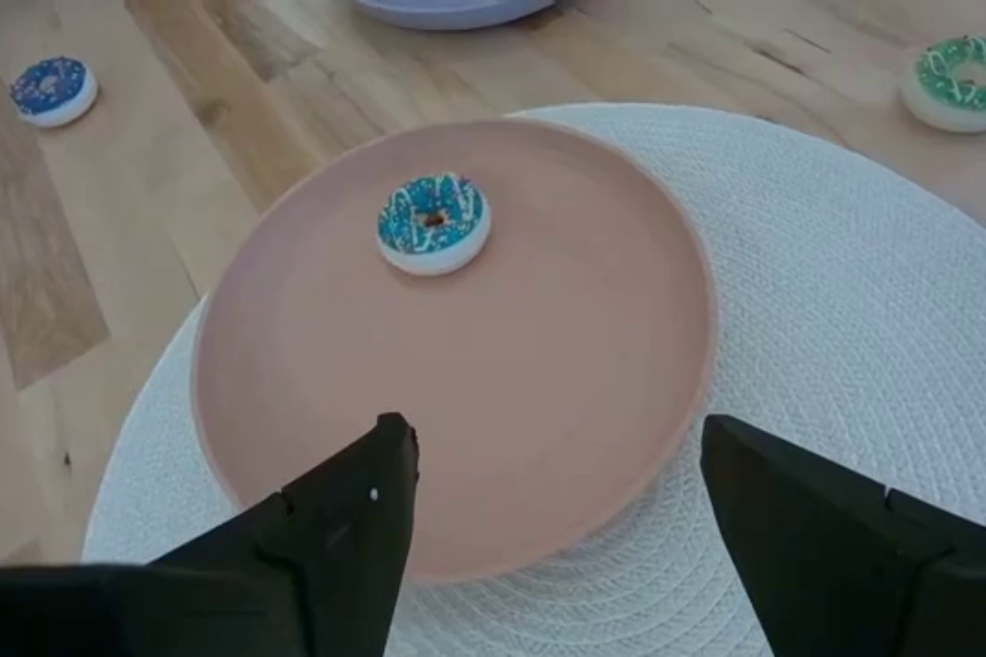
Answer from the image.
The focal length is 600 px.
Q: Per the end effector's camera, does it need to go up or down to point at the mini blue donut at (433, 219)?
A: Up.
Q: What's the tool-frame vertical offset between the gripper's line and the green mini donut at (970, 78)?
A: 7.1 centimeters up.
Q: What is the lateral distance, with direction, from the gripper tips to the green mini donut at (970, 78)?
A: 19.1 centimeters to the right.
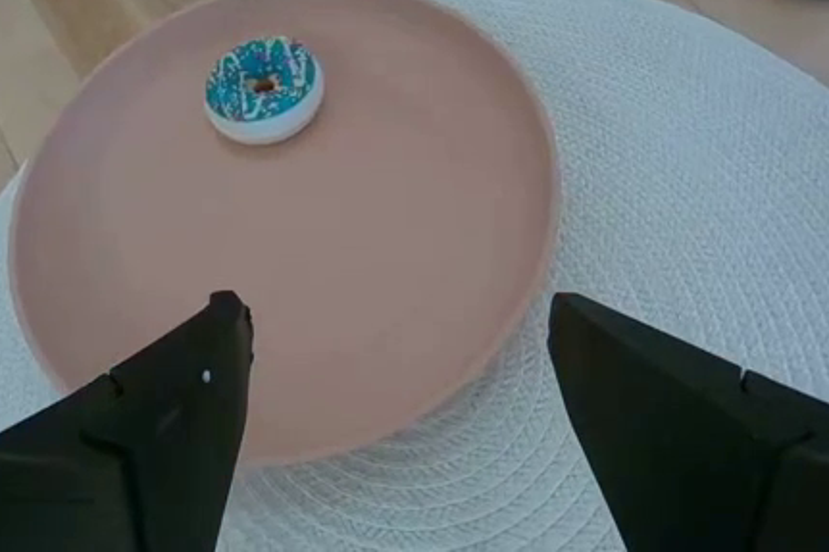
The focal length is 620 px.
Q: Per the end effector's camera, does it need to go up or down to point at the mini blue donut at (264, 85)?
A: Up.
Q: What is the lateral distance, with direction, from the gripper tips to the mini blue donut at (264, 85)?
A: 4.0 centimeters to the left.
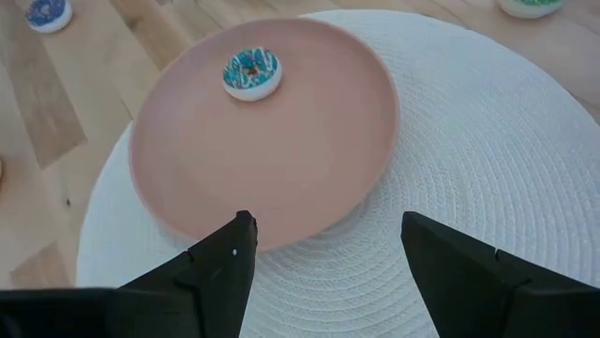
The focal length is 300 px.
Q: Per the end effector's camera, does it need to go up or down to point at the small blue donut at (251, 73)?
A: Up.
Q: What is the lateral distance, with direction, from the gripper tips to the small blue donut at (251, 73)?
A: 4.8 centimeters to the left.
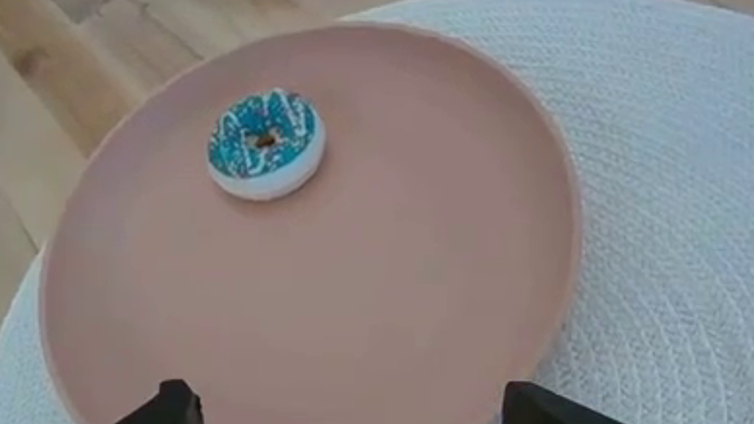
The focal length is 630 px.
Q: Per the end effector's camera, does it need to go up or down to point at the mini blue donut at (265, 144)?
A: Up.
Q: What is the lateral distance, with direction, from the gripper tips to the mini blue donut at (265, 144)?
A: 2.0 centimeters to the left.
